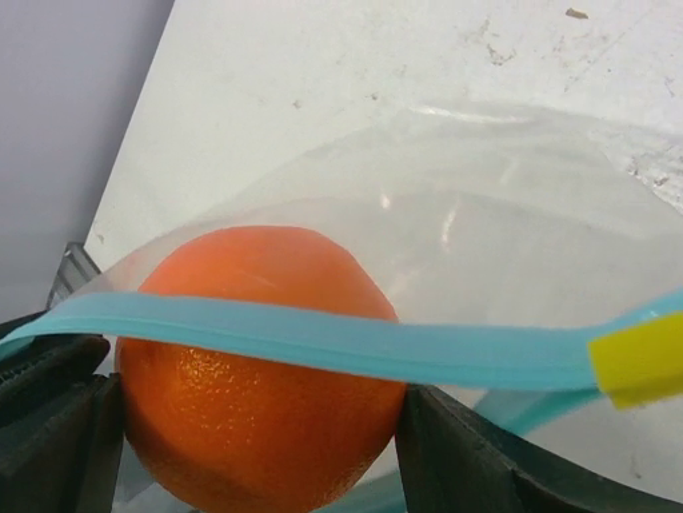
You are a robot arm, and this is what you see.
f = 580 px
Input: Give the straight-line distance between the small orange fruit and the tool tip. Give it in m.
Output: 0.030 m.
